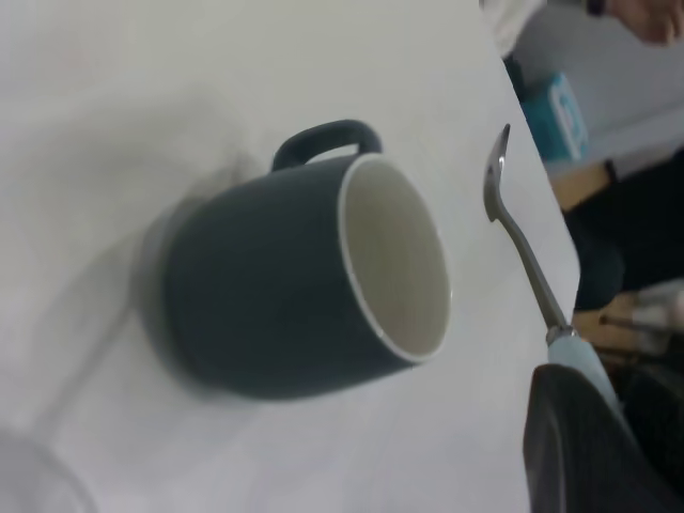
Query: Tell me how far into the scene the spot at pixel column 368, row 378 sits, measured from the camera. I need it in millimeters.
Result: 240 mm or so.
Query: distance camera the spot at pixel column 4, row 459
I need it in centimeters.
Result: Close to 20 cm.
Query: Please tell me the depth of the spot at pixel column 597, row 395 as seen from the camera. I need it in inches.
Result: That's 4 in.
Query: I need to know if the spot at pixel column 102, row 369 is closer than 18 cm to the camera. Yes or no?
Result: no
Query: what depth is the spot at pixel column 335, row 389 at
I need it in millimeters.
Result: I'd say 249 mm.
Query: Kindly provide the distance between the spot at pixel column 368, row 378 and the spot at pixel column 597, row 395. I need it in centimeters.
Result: Somewhere around 13 cm.
